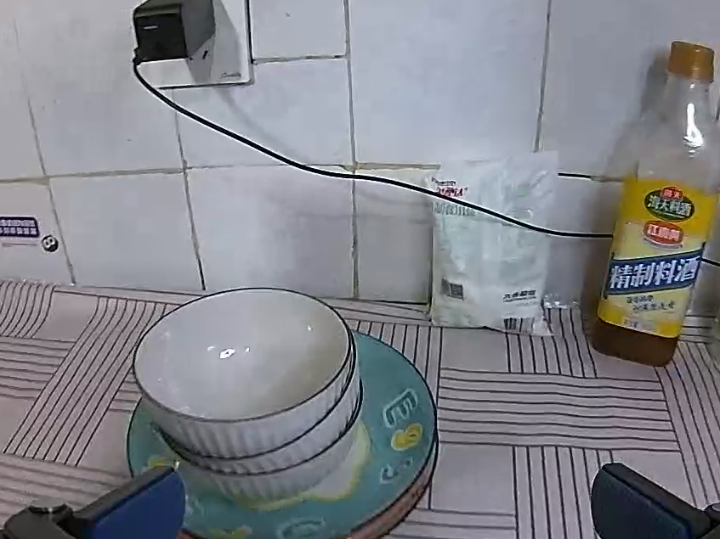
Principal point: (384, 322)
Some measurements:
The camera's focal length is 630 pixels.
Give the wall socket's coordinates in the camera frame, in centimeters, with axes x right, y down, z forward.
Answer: [-12.3, -21.1, 45.7]
